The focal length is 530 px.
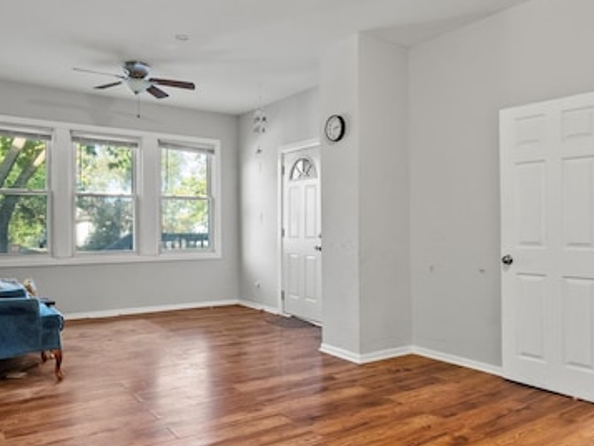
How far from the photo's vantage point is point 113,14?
4260 millimetres

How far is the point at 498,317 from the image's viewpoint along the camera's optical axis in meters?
4.00

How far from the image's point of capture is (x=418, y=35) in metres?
4.48

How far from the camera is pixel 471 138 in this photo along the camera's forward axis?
4212 mm

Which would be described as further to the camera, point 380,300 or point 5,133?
point 5,133

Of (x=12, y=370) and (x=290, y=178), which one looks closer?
(x=12, y=370)

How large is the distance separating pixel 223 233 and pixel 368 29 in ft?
13.7

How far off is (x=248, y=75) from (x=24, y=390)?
369 cm

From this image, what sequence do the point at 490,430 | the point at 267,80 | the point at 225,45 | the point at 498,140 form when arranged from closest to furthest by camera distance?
the point at 490,430 → the point at 498,140 → the point at 225,45 → the point at 267,80

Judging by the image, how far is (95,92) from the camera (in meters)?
6.73

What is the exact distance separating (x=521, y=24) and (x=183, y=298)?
5498 mm

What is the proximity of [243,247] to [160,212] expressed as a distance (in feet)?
4.21

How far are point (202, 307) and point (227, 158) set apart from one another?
2156 millimetres

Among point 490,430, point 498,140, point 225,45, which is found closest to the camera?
point 490,430

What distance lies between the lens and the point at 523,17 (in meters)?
3.81

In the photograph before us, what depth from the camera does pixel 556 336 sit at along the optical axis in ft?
11.5

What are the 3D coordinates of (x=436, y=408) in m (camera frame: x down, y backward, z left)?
(1.17, -3.28, -0.89)

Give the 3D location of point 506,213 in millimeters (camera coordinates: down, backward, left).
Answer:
(-68, -3816, -1562)

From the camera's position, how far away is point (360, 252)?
4508 millimetres

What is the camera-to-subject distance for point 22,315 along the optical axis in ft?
13.4

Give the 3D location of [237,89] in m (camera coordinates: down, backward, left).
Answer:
(-1.61, -6.45, 0.70)

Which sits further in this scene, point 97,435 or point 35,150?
point 35,150

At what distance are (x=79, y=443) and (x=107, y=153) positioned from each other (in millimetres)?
4714
